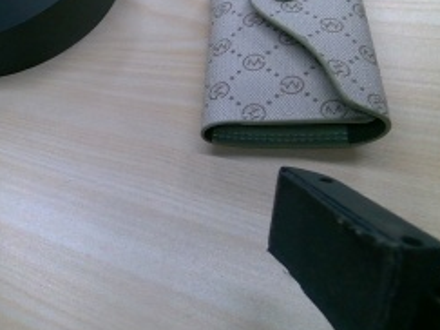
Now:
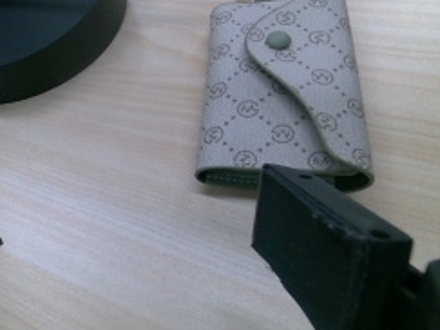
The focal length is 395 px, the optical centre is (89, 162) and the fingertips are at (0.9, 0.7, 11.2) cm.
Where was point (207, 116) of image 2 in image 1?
[211, 74]
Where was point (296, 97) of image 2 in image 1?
[304, 45]
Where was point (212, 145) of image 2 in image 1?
[218, 101]
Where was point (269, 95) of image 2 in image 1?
[275, 48]
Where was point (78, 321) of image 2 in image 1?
[83, 289]
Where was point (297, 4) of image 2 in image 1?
out of view
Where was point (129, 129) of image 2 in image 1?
[130, 95]
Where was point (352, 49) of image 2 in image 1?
out of view
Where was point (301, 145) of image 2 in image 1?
[312, 95]
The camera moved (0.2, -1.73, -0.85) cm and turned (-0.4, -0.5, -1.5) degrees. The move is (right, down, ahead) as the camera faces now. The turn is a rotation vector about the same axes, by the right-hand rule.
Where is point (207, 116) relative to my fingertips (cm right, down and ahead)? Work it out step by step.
Match in image 1: (211, 74)
Lens distortion: small
Corrected for the turn = (211, 74) rotated by (0.4, 0.5, 1.5) degrees = (217, 74)
Parallax in y = 74 − 116 = -42 px
Pixels from centre = 74 − 162 = -88 px
Depth = (focal length × move down − pixels from centre × move ahead) / parallax = (395 × (-1.73) − (-88) × (-0.85)) / (-42) = (-683.35 − 74.8) / (-42) = -758.15 / (-42) = 18.1 cm
Right of the camera = (x − centre x) × depth / focal length = (207 − 89) × 18.1 / 395 = 5.4 cm
Down from the camera = (y − centre y) × depth / focal length = (116 − 162) × 18.1 / 395 = -2.1 cm
From the fingertips = (right, down, depth) − fingertips = (5.4, -2.1, 18.1) − (0.9, 0.7, 11.2) = (4.5, -2.8, 6.9) cm
If I closed now, would that point be between the fingertips? no
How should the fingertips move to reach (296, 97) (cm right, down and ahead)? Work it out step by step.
Match in image 1: (304, 45)
Lens distortion: small
Corrected for the turn = (304, 45) rotated by (0.4, 0.5, 1.5) degrees = (312, 47)
Parallax in y = 47 − 97 = -50 px
Pixels from centre = 47 − 162 = -115 px
Depth = (focal length × move down − pixels from centre × move ahead) / parallax = (395 × (-1.73) − (-115) × (-0.85)) / (-50) = (-683.35 − 97.75) / (-50) = -781.1 / (-50) = 15.6 cm
Right of the camera = (x − centre x) × depth / focal length = (296 − 89) × 15.6 / 395 = 8.2 cm
Down from the camera = (y − centre y) × depth / focal length = (97 − 162) × 15.6 / 395 = -2.6 cm
From the fingertips = (right, down, depth) − fingertips = (8.2, -2.6, 15.6) − (0.9, 0.7, 11.2) = (7.3, -3.3, 4.4) cm
If I closed now, would that point be between the fingertips? no
